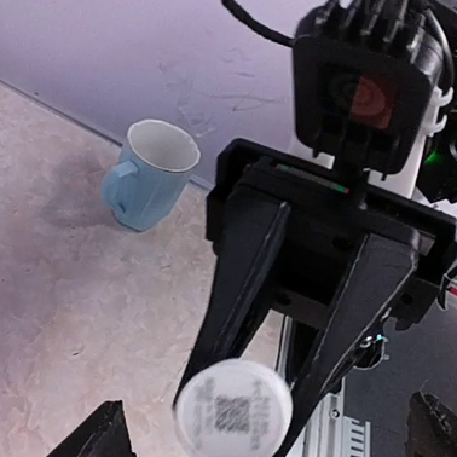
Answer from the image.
### Would sliding the pale blue mug a little leftward in the image bring it nearer to the white cap at <233, 409>?
no

### If fog creeps into the image from the top edge, which of the pale blue mug or the white cap at <233, 409> is swallowed first?
the pale blue mug

### With depth measured from the camera, does `depth(the pale blue mug) < depth(the white cap at <233, 409>)` hold?
no

### Suppose the image were accidentally flipped horizontally. Would the white cap at <233, 409> then show up to the left or right of the pale blue mug?
left

### Which item needs a wide doorway for the arm to carry it through, the white cap at <233, 409> or the pale blue mug?
the pale blue mug

### Starting a slow upward pan at the bottom of the picture, which would a viewer see before the other: the pale blue mug or the white cap at <233, 409>?
the white cap

